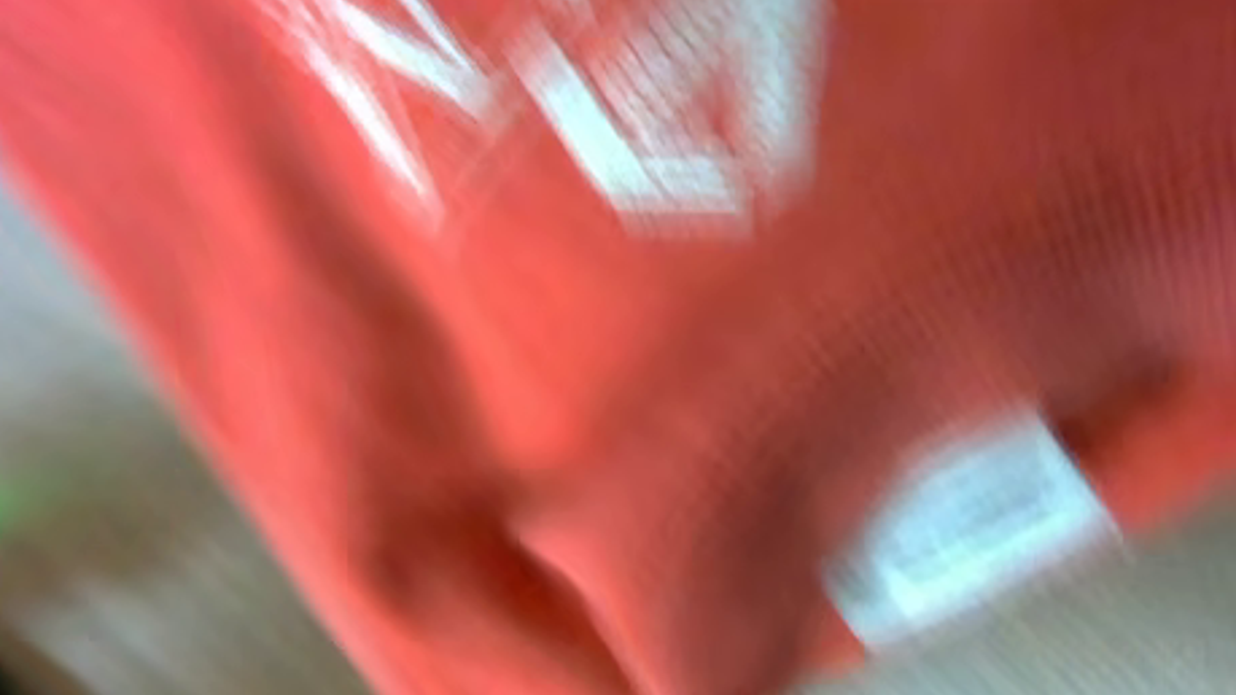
object length the white tag at (994, 507) ... 4 cm
the white tag at (994, 507) depth (from camera) ... 13 cm
